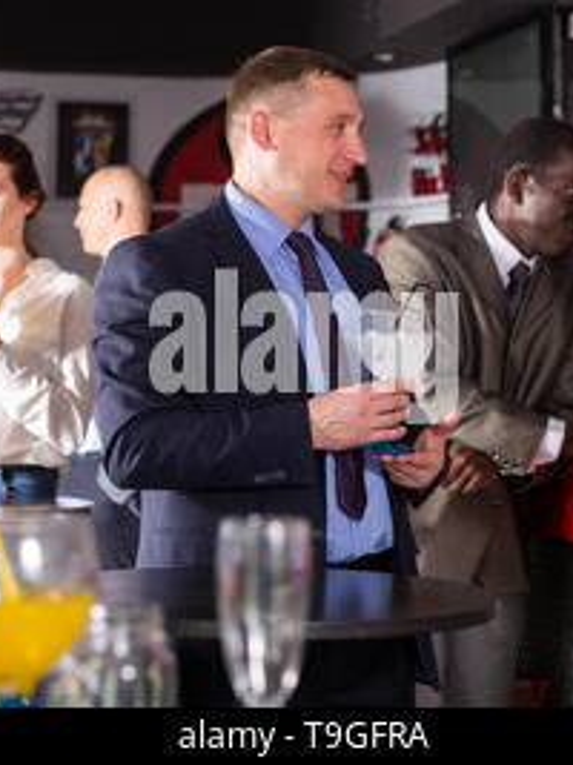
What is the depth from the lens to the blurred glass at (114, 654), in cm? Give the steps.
Opposite edges: (35, 696), (177, 696)
Real span parallel to the image plane ≈ 11.7 cm
Span in the image = 177 - 35 = 142 px
Focal length ≈ 1540 px
Distance from the camera = focal length * real span / span in the image = 1540 * 11.7 / 142 = 126.9 cm
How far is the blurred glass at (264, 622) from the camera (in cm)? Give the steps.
Opposite edges: (266, 515), (266, 708)
Real span parallel to the image plane ≈ 17.0 cm
Span in the image = 708 - 515 = 193 px
Distance from the camera = focal length * real span / span in the image = 1540 * 17.0 / 193 = 135.6 cm
